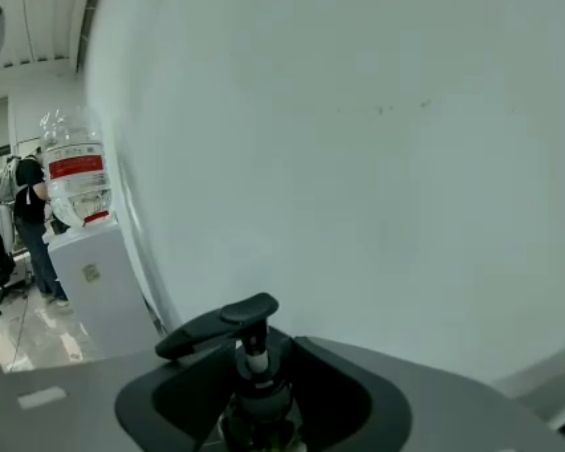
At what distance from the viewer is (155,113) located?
39.5 centimetres

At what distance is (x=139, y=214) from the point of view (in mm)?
706

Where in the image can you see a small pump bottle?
(261, 414)

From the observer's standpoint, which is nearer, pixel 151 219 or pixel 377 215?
pixel 377 215

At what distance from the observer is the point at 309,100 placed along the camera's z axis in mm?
183

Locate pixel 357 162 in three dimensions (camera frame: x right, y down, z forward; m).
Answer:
(0.068, -0.058, 0.175)

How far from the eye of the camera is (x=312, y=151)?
199mm

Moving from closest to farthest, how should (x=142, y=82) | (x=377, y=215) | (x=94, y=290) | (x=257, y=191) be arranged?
(x=377, y=215) → (x=257, y=191) → (x=142, y=82) → (x=94, y=290)

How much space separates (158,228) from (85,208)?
1.037 ft

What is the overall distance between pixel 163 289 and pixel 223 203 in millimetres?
728

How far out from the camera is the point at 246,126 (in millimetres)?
242

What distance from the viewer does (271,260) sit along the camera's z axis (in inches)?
11.48

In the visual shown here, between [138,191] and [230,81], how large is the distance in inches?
24.09

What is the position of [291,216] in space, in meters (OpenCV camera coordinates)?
(0.011, -0.011, 0.243)

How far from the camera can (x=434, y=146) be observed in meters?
0.13

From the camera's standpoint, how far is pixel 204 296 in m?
0.49

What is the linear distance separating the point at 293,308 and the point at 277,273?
6.1 cm

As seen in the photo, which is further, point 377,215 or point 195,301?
point 195,301
